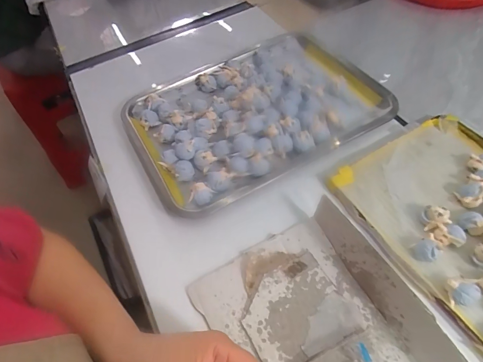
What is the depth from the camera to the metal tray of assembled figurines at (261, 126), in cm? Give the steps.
Edge pixels: (159, 198), (383, 86)
Actual size across the line of sight ≈ 36.7 cm
Size in the image = √((383 - 159)² + (198 - 86)²) = 250 px
Focal length ≈ 320 px
Distance = focal length × actual size / size in the image = 320 × 36.7 / 250 = 47.0 cm
